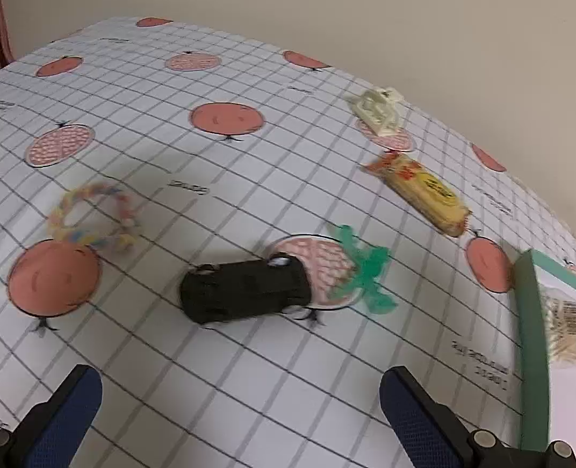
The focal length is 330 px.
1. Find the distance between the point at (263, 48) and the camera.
Approx. 44.4 centimetres.
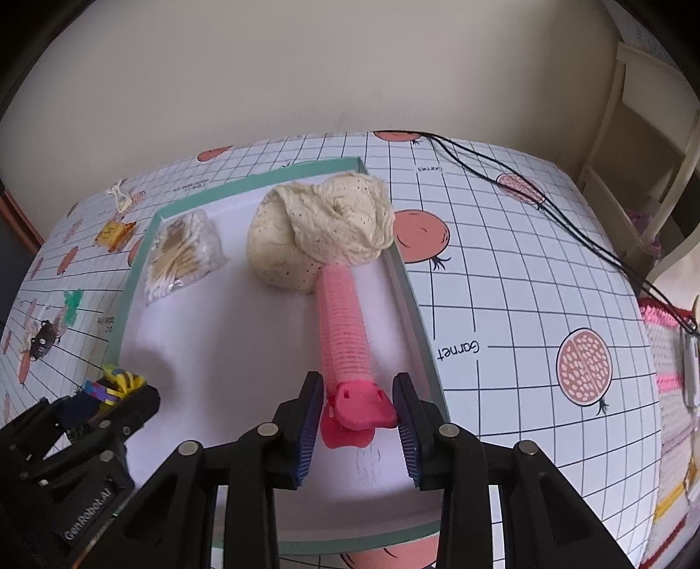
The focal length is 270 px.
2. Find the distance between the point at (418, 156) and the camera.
Approx. 28.7 centimetres.
